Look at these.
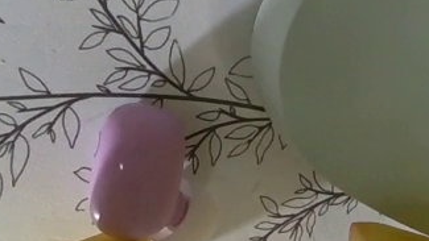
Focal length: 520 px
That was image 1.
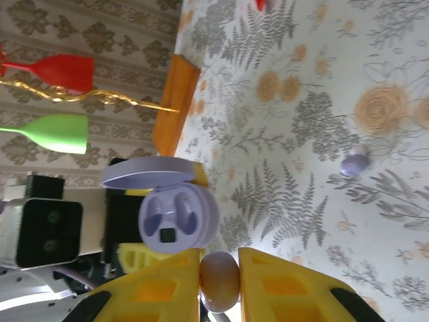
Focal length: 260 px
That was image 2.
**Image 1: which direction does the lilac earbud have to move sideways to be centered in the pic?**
right

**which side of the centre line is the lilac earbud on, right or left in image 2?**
right

